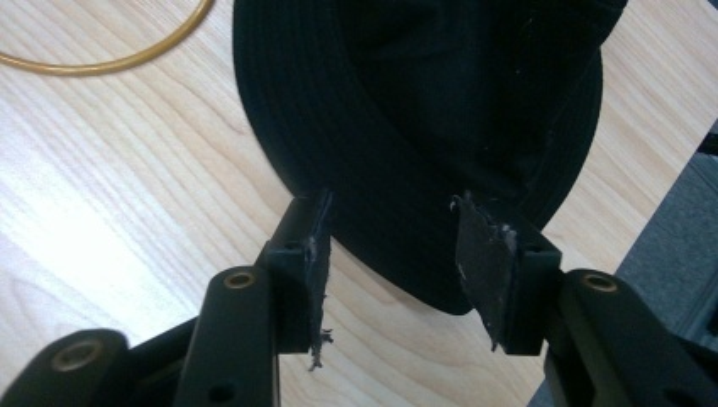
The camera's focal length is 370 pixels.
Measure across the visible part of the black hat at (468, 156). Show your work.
Real size ≈ 20.6 cm
Opposite edges: (268, 156), (585, 156)
Size in the image = 585 - 268 = 317 px
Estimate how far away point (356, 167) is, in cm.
20.8
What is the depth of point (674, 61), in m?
0.28
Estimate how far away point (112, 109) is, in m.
0.20
